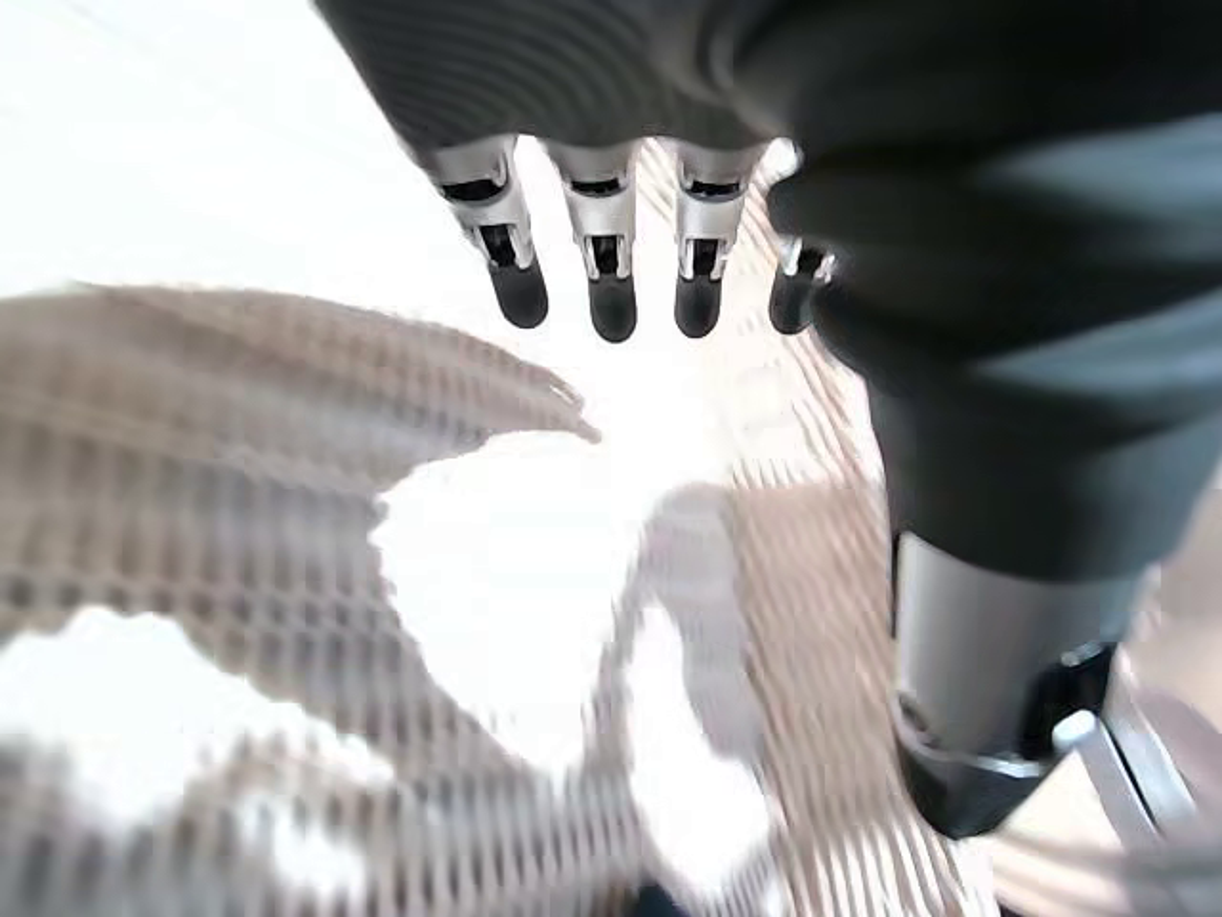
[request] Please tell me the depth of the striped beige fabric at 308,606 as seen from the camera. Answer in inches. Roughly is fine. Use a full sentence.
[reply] The z-distance from the camera to the striped beige fabric at 308,606 is 5 inches.
